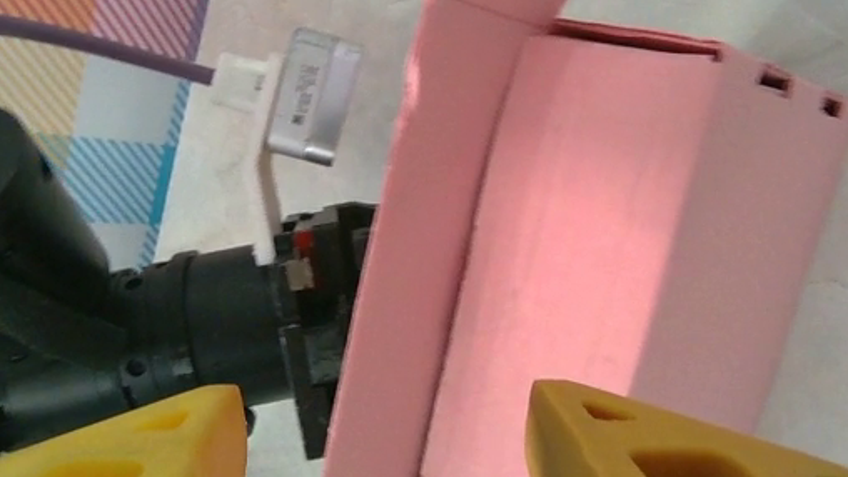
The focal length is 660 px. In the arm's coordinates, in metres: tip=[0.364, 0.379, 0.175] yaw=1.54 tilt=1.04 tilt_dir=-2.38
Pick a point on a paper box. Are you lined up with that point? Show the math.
Paper box: pixel (630, 254)
Where the gripper would land if lowered straight down: (675, 372)
Error right in the image ≈ 0.007 m (measured in the arm's xy plane; from this camera angle, the point appears left of the landing spot)
Error up in the image ≈ 0.025 m
Image right, in the arm's axes = (cos(yaw), sin(yaw)) = (cos(1.54), sin(1.54)) = (0.031, 1.000)
Image up, in the arm's axes = (-sin(yaw), cos(yaw)) = (-1.000, 0.031)
Move = error right × image right + error up × image up = 0.007 × (0.031, 1.000) + 0.025 × (-1.000, 0.031) = (-0.025, 0.008) m
New position = tip + move = (0.364, 0.379) + (-0.025, 0.008) = (0.339, 0.387) m
Distance to move = √((-0.025)² + 0.008²) = 0.026 m
Lined up (within 0.02 m)? 0.026 ≥ 0.02, so no
